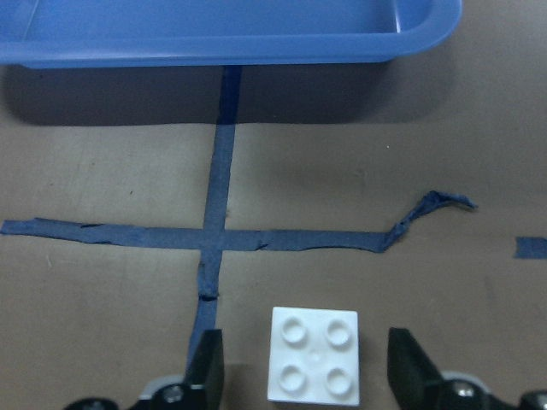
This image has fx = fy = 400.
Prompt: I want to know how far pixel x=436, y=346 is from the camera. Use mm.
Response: About 160 mm

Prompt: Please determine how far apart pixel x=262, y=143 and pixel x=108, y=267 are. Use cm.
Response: About 9.4 cm

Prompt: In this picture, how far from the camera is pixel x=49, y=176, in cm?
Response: About 19.9 cm

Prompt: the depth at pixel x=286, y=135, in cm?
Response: About 20.3 cm

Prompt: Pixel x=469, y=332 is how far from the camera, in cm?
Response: About 16.2 cm

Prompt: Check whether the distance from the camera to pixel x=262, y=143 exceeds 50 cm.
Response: No

